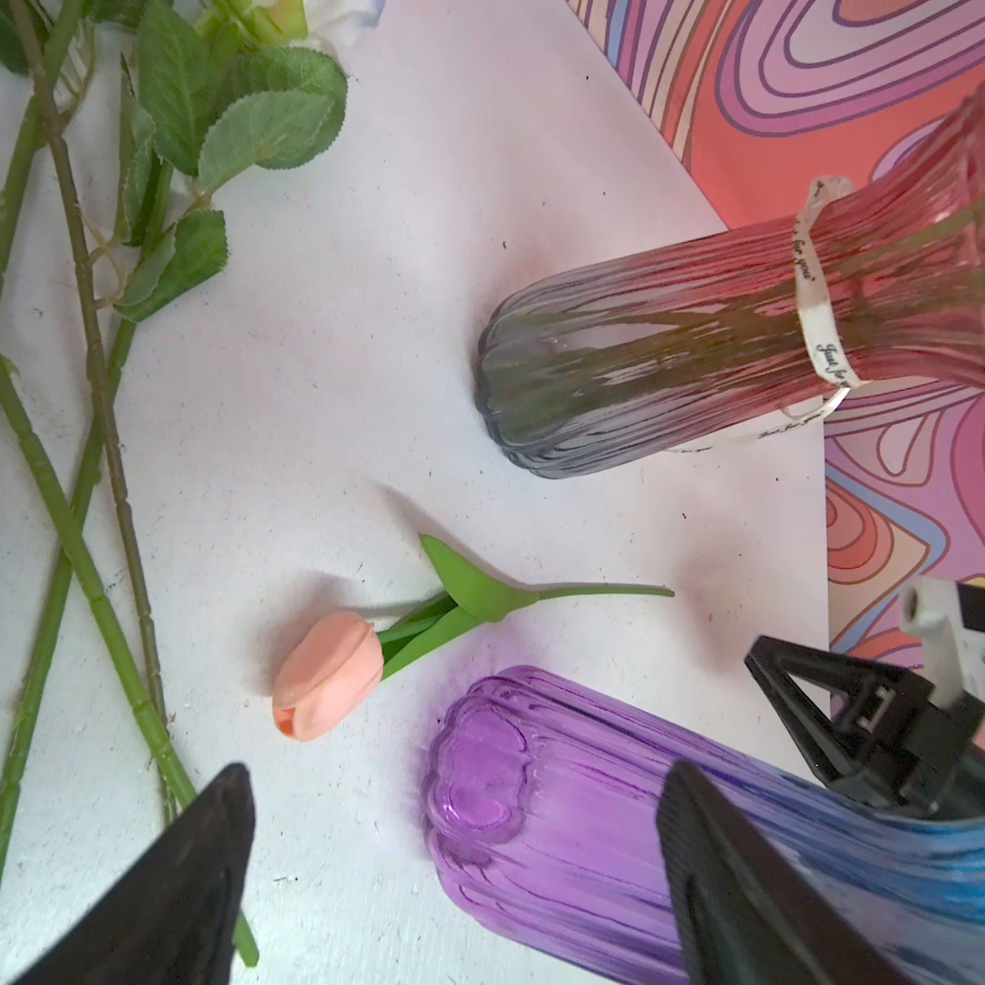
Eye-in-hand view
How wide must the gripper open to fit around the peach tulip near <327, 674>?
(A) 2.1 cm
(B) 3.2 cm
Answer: (B)
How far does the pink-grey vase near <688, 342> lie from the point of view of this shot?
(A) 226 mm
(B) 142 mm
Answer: (A)
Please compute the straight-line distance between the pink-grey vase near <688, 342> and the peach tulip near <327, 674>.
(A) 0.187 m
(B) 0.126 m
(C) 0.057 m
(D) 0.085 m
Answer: (A)
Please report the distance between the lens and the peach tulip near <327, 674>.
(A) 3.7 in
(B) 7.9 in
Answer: (B)
